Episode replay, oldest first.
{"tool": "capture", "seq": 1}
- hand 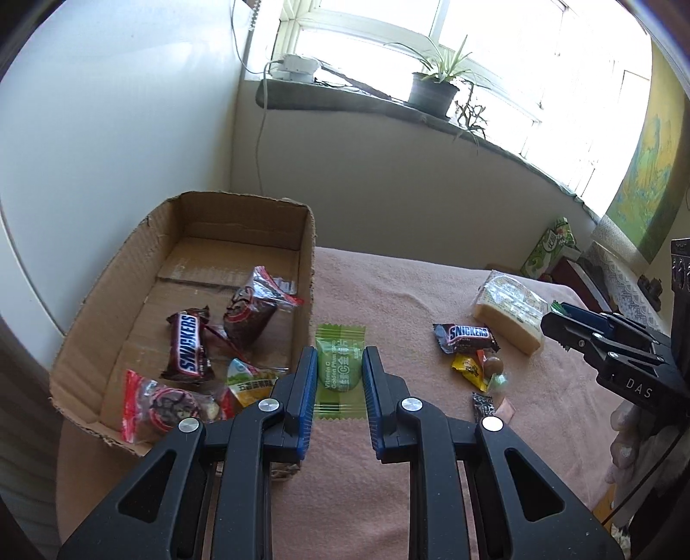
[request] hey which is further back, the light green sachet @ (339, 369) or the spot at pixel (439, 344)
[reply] The spot at pixel (439, 344).
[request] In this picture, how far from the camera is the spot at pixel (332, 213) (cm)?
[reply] 71.9 centimetres.
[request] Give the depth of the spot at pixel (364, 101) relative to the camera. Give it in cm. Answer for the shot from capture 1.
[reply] 52.5 centimetres.
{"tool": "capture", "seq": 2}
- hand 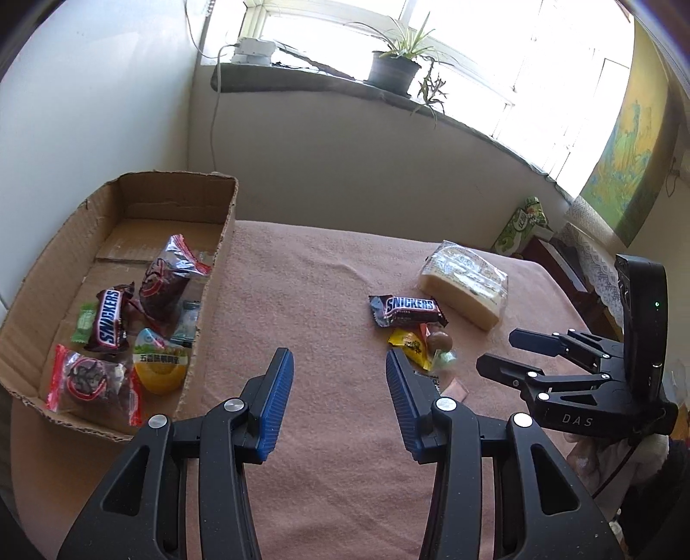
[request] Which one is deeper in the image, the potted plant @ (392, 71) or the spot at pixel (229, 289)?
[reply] The potted plant @ (392, 71).
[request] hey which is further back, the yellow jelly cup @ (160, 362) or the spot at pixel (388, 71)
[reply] The spot at pixel (388, 71).
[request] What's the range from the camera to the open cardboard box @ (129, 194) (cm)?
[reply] 22.1 centimetres.
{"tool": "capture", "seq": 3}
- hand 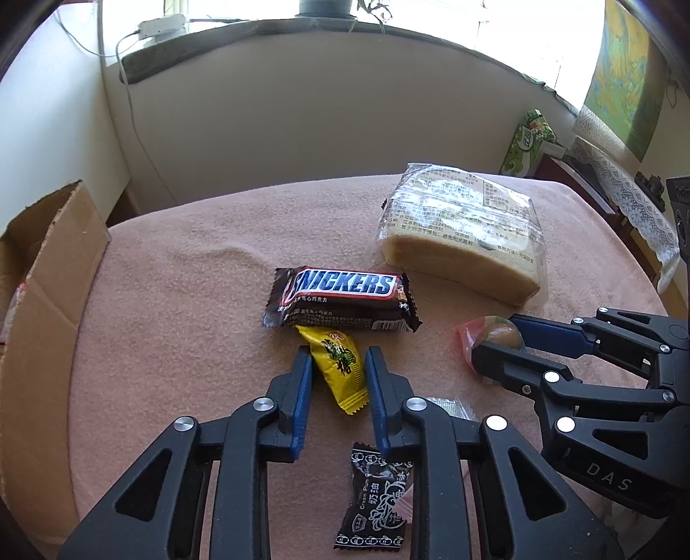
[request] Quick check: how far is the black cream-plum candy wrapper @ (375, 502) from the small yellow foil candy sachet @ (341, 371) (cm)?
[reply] 5.8 centimetres.
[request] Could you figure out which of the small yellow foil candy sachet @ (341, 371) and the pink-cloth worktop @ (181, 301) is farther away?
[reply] The pink-cloth worktop.
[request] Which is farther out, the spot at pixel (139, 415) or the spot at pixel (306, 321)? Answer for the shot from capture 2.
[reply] The spot at pixel (306, 321).
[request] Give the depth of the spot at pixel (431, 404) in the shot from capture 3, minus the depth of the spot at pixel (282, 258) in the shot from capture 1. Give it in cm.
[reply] -21.6 centimetres.
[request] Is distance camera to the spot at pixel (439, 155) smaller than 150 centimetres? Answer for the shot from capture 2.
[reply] Yes.
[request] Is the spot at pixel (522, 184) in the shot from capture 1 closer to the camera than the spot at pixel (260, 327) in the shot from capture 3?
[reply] No.
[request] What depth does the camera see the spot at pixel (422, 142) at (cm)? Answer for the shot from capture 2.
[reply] 63.6 centimetres.
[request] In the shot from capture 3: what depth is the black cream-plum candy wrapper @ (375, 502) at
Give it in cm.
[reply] 7.7 centimetres.
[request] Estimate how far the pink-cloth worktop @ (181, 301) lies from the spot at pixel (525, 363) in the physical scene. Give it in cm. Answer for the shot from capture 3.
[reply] 18.0 centimetres.
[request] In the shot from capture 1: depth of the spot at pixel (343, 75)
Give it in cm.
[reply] 80.8 centimetres.
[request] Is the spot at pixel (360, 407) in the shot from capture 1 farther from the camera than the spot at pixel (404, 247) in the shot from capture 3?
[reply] No.
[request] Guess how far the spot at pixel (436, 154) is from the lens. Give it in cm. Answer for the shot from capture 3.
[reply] 66.5 centimetres.
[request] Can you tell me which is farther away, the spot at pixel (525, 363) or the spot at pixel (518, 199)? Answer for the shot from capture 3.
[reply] The spot at pixel (518, 199).
